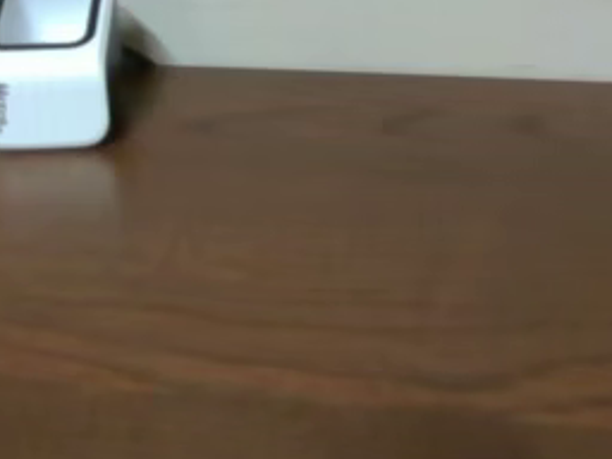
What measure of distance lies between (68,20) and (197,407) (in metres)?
0.30

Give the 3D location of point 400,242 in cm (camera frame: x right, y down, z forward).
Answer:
(5.0, 0.6, 41.4)

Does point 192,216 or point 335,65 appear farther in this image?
point 335,65

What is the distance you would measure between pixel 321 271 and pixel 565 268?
12.3 centimetres

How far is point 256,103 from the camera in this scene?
55.7 cm

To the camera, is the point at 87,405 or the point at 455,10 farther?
the point at 455,10

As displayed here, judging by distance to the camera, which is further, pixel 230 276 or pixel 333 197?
pixel 333 197

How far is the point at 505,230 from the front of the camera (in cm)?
42.1

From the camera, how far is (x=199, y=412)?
0.32 m

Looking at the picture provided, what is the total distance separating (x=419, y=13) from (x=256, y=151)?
0.569 ft

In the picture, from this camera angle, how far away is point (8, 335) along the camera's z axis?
357 millimetres

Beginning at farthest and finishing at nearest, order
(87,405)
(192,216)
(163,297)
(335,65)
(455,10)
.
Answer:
(335,65) → (455,10) → (192,216) → (163,297) → (87,405)

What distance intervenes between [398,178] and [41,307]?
8.52 inches

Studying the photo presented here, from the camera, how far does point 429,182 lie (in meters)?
0.47

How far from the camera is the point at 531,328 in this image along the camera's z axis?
0.36 m

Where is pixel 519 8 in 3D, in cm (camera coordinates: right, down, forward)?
(15.5, -16.1, 55.6)

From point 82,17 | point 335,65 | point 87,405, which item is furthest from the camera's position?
point 335,65

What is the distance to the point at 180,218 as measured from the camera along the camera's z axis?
1.431 ft

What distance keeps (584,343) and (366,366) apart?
99mm

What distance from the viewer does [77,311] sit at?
0.37 meters

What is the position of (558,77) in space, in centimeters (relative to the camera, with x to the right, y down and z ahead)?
(19.0, -11.5, 58.1)

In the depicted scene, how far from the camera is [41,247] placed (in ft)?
1.36

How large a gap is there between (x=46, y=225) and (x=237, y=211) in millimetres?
107
